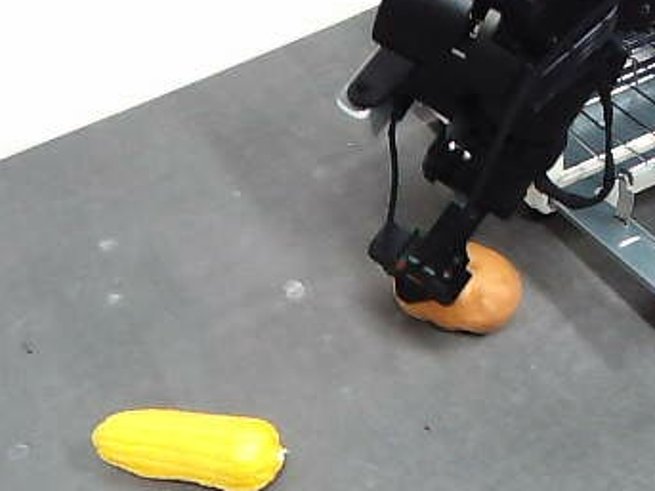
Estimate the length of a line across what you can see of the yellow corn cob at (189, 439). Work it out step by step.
True span ≈ 4.2 cm
Edges: (185, 479), (192, 413)
Apparent span = √((192 − 185)² + (479 − 413)²) = 66 px
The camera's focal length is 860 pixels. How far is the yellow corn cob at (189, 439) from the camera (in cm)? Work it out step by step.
Distance from the camera = focal length × true span / apparent span = 860 × 4.2 / 66 = 54.7 cm
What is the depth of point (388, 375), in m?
0.603
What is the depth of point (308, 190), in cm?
75.5
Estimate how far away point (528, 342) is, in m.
0.603
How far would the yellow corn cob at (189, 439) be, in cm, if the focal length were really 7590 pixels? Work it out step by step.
Distance from the camera = focal length × true span / apparent span = 7590 × 4.2 / 66 = 483.0 cm
